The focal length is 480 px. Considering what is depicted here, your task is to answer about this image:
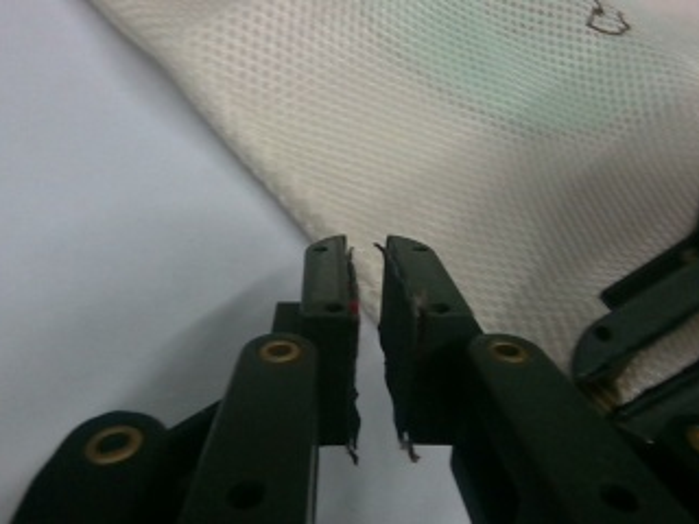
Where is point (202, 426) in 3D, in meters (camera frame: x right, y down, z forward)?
(-0.020, 0.022, 0.063)

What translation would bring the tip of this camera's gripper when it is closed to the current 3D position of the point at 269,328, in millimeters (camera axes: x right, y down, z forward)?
(-25, 16, 17)

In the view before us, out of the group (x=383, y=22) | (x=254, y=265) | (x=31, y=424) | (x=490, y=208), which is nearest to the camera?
(x=31, y=424)

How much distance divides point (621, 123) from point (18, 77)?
0.23 metres

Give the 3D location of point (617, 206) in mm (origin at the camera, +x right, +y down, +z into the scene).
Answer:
(101, -21, 186)

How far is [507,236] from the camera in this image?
0.16 metres

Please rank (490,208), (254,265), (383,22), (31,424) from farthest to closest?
(383,22), (490,208), (254,265), (31,424)

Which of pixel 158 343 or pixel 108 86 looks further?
pixel 108 86

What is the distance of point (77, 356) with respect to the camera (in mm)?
112

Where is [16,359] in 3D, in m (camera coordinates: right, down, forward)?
(-0.080, 0.023, 0.108)

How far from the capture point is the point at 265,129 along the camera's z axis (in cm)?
15.4

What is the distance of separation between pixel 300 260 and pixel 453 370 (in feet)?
0.25

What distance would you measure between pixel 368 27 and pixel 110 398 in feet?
0.53

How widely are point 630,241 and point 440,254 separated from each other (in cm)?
7.6

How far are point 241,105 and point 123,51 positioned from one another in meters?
0.05

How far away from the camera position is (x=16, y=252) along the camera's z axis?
0.395 feet

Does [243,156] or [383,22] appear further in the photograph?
[383,22]

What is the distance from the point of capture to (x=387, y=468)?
0.390ft

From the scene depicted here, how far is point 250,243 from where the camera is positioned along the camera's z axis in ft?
0.46

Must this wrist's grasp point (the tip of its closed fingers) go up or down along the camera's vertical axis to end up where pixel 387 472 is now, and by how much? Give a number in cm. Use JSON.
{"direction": "down", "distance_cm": 5.1}

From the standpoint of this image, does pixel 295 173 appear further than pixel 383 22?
No

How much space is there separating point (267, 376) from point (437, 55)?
0.17 meters

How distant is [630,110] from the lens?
0.690ft

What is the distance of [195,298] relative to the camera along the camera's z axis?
0.13m

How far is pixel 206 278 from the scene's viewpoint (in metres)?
0.13

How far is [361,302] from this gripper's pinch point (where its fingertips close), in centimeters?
1.9

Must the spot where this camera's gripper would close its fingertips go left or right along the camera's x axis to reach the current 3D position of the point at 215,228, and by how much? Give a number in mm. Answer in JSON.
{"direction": "left", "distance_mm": 43}
